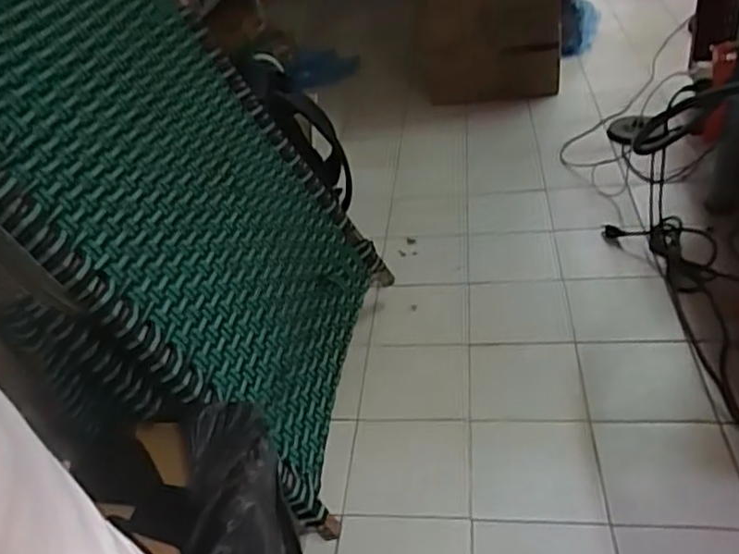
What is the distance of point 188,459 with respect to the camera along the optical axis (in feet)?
2.65

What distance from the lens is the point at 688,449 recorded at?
118.5 cm

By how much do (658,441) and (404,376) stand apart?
0.46 metres

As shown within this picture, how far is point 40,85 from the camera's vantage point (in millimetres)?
866

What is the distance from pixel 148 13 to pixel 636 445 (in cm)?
109.4

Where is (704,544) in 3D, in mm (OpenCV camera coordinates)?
(480, 384, 1029)

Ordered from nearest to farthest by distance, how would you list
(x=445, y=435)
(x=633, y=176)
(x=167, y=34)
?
(x=167, y=34), (x=445, y=435), (x=633, y=176)

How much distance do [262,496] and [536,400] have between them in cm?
61.6

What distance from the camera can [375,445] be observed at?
1.25 meters

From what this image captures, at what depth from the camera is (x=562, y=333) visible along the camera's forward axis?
1.44m

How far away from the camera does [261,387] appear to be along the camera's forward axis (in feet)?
3.38

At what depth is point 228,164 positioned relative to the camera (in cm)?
119.4

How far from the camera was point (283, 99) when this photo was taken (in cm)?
172.4

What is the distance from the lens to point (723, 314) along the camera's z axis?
144.9 cm

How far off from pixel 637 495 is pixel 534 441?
18.1 centimetres

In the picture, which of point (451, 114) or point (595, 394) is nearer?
point (595, 394)

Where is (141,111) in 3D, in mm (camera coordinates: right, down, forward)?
(-336, -244, 1014)

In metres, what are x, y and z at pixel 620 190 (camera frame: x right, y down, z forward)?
(0.672, -0.231, 1.914)

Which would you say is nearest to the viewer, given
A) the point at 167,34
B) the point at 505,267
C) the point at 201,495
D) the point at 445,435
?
the point at 201,495

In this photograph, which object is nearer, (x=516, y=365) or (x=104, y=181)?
(x=104, y=181)

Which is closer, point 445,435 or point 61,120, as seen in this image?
point 61,120

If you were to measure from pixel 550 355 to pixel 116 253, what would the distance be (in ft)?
2.88

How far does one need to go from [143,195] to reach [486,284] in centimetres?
88.0
